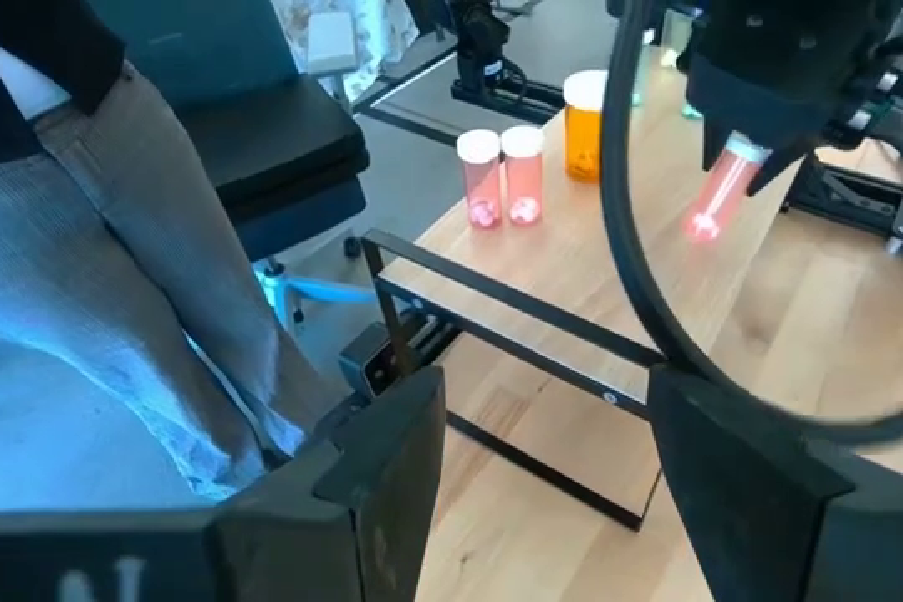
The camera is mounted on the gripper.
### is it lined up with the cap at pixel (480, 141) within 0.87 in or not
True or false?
false

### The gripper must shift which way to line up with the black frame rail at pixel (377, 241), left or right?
left

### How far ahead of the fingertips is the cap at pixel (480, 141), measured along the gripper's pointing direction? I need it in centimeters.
24.5 cm

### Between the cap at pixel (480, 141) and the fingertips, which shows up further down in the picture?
the fingertips

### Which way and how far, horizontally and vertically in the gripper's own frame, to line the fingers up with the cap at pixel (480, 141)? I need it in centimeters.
2.6 cm to the left / 3.1 cm up

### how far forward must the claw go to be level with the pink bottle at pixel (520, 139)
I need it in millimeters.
245 mm

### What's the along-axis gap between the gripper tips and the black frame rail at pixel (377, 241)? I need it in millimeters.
209 mm

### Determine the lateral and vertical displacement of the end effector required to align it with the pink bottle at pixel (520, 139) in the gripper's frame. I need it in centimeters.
0.2 cm to the left / 3.2 cm up

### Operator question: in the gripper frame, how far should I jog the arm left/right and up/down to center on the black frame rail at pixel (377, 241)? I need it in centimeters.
8.6 cm to the left / 2.3 cm down

